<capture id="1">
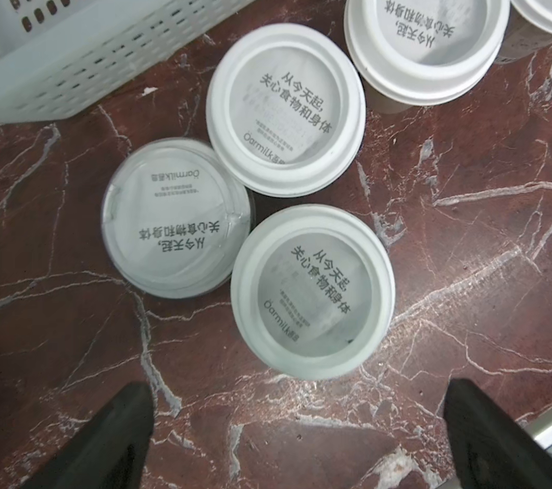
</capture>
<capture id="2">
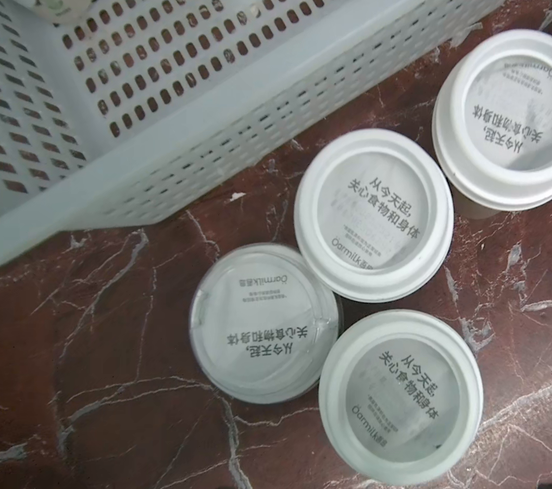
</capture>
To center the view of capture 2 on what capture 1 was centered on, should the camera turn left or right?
right
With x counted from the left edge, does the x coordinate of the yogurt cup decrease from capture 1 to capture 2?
no
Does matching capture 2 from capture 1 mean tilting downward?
no
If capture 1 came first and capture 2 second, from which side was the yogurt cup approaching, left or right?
left
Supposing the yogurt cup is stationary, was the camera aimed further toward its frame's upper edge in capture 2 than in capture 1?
yes
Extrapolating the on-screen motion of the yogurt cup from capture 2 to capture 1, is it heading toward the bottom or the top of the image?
the top
